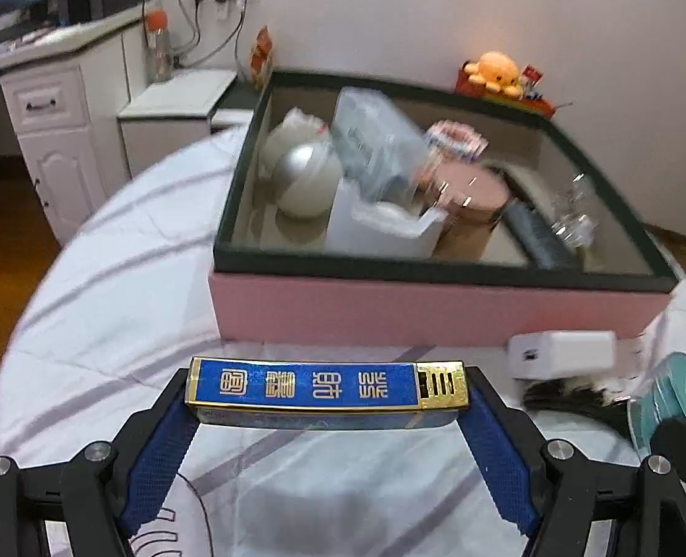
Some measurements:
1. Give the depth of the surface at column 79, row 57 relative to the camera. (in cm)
About 65.4 cm
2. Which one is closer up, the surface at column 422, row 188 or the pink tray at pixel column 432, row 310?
The pink tray at pixel column 432, row 310
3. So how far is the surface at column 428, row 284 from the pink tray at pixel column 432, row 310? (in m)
About 0.017 m
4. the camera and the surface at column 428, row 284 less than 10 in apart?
Yep
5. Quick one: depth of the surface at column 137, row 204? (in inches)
About 9.3 in
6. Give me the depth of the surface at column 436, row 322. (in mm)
About 178 mm
